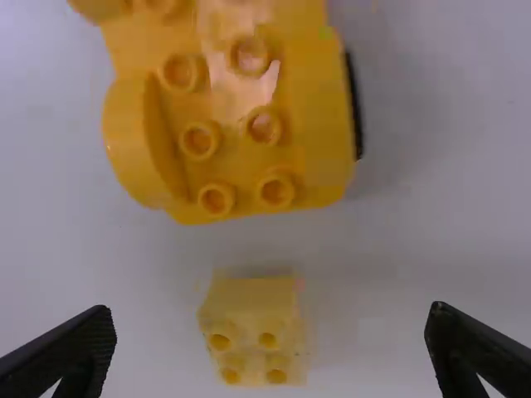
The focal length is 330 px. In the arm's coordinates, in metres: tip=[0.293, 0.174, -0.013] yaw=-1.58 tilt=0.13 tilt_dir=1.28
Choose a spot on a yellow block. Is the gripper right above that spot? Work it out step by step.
Yellow block: at (227, 115)
Where the gripper would land: (271, 307)
Error right in the image ≈ -0.009 m
Error up in the image ≈ 0.058 m
Image right, in the arm's axes = (cos(yaw), sin(yaw)) = (cos(-1.58), sin(-1.58)) = (-0.009, -1.000)
Image up, in the arm's axes = (-sin(yaw), cos(yaw)) = (1.000, -0.009)
Move = error right * image right + error up * image up = -0.009 * (-0.009, -1.000) + 0.058 * (1.000, -0.009) = (0.058, 0.008) m
New position = tip + move = (0.293, 0.174) + (0.058, 0.008) = (0.351, 0.182) m
Distance to move = sqrt(0.058^2 + 0.008^2) = 0.059 m
Lined up (within 0.02 m)? 0.059 >= 0.02, so no
